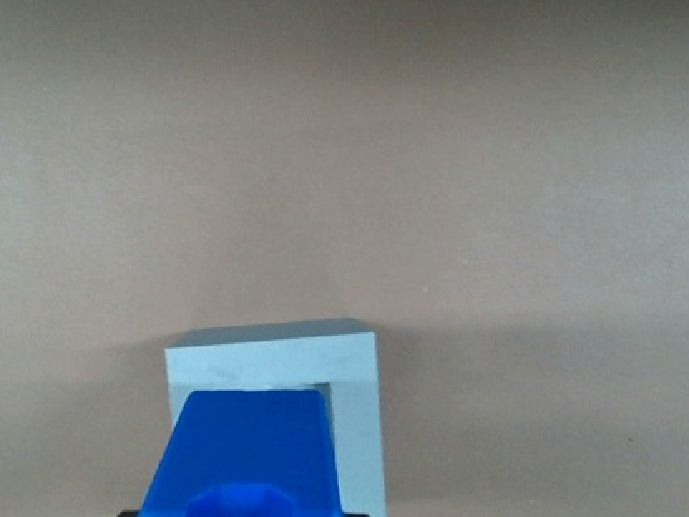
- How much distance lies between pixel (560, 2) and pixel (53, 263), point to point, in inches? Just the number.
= 12.3
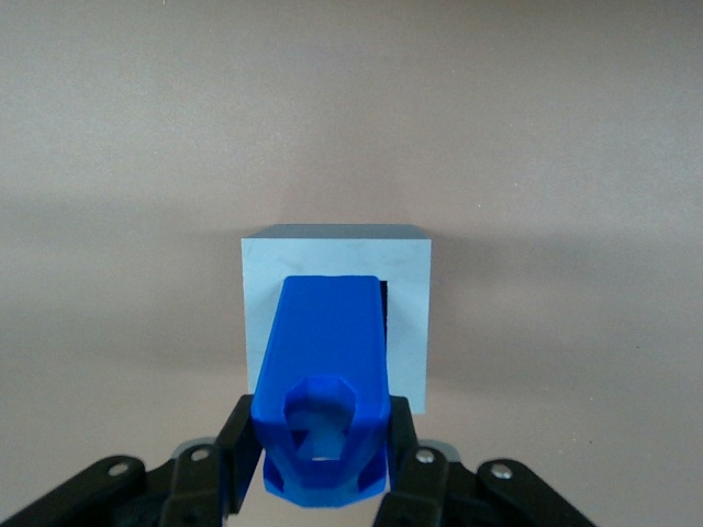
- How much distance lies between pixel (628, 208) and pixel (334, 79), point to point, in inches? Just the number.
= 8.1
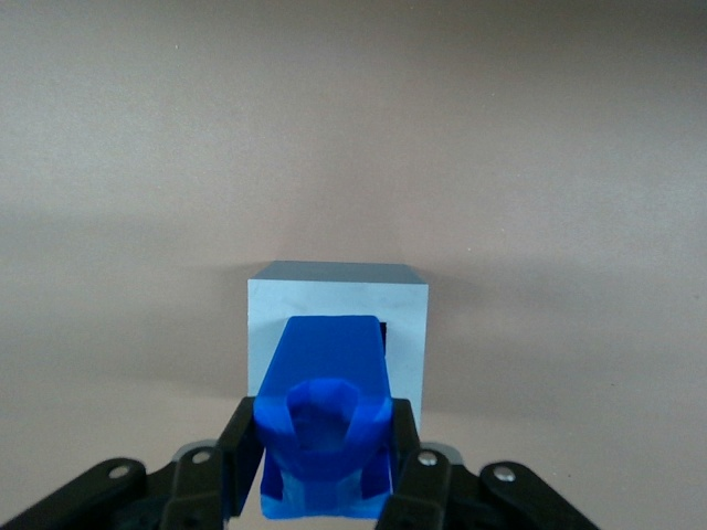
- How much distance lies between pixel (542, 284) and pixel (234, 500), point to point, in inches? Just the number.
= 9.9
